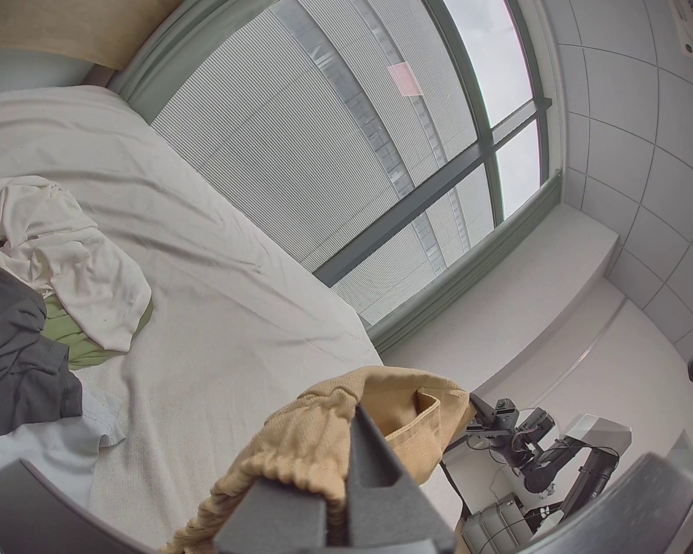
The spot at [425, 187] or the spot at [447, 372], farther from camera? The spot at [447, 372] is more distant.
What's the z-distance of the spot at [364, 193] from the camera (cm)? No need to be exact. Maybe 138 centimetres.
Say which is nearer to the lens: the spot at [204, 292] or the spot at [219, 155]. The spot at [204, 292].
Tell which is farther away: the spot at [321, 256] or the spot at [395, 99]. The spot at [321, 256], by depth.
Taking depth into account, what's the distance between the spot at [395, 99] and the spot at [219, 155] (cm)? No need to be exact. Looks like 100 centimetres.
